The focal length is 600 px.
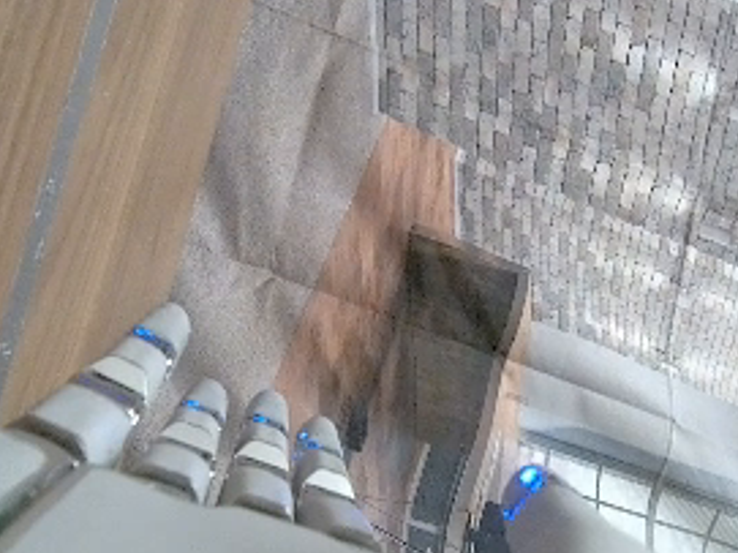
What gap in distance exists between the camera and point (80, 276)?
30.8cm

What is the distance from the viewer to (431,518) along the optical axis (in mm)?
524

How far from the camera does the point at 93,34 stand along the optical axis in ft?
0.886

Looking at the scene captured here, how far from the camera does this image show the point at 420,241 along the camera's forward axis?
57.0 centimetres

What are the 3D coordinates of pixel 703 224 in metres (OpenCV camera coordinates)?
(0.350, -0.046, 0.642)

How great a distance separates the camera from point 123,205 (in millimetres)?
350

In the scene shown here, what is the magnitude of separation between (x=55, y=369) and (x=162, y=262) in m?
0.163

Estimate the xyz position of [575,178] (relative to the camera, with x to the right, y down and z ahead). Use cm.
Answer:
(20.8, -8.7, 62.4)

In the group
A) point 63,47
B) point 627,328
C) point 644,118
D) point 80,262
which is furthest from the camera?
point 644,118

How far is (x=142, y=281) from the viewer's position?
42.2cm

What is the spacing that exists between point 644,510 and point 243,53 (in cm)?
55.1

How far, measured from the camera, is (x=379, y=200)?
1.880 feet

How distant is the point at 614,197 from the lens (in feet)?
2.061

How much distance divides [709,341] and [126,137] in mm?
571

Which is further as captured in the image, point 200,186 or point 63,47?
point 200,186

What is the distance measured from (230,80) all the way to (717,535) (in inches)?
23.76

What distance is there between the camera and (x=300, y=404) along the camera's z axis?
0.524m

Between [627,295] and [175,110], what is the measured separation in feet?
1.475

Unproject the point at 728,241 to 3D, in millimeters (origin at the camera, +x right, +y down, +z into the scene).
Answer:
(378, -31, 643)

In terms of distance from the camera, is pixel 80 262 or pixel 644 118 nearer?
pixel 80 262

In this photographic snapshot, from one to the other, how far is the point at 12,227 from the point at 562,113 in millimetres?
540

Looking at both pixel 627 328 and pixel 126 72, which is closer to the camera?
pixel 126 72

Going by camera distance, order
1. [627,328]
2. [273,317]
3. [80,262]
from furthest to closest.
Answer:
[627,328] > [273,317] > [80,262]
